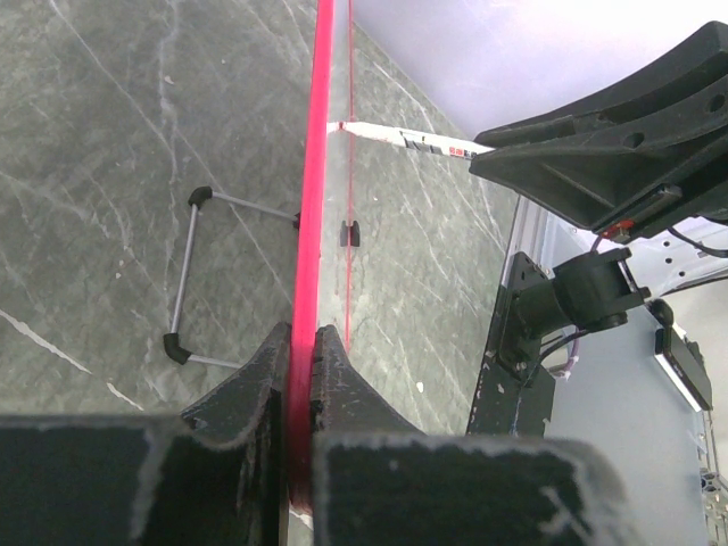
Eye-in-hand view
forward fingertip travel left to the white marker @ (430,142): 15.1 cm
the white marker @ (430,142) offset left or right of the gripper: 6.2 cm to the right
